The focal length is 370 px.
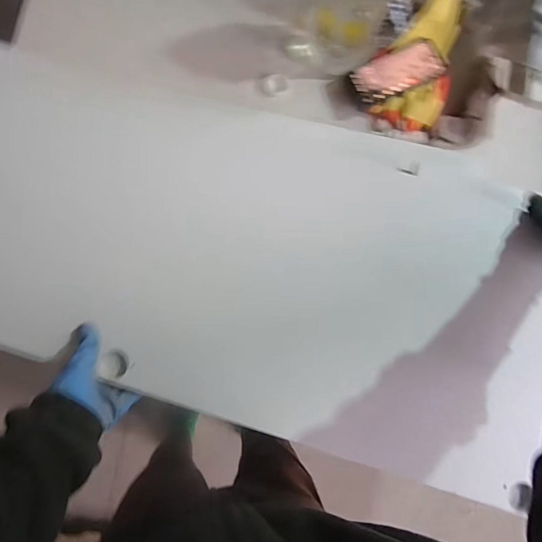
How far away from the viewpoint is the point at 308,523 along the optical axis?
0.905 ft

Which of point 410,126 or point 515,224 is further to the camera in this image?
point 410,126

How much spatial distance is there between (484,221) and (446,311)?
0.466ft

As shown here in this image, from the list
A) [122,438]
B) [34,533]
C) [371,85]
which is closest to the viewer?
[34,533]

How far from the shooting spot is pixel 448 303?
0.567 meters

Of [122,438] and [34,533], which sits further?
[122,438]

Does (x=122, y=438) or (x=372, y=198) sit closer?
(x=372, y=198)

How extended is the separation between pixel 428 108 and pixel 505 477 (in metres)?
0.564

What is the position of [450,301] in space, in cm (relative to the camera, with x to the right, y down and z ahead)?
(27.2, 4.3, 56.3)

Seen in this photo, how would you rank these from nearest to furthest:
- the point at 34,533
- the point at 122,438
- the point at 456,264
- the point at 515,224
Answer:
the point at 34,533, the point at 515,224, the point at 456,264, the point at 122,438

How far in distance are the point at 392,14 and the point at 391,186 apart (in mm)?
296

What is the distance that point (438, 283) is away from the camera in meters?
0.580

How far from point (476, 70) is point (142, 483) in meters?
1.042

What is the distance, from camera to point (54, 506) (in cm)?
35.2

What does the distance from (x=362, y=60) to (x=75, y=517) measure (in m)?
1.527

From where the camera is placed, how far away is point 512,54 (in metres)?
0.624

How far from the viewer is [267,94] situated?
65.5 cm

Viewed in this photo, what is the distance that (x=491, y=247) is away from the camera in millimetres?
516

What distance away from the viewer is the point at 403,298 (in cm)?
62.5

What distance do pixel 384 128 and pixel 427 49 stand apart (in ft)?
0.487

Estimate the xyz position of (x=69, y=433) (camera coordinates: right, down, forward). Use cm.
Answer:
(-19.5, 15.6, 37.0)

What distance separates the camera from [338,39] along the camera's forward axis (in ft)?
1.988

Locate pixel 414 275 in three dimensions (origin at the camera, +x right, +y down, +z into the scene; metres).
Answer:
(0.237, 0.005, 0.614)
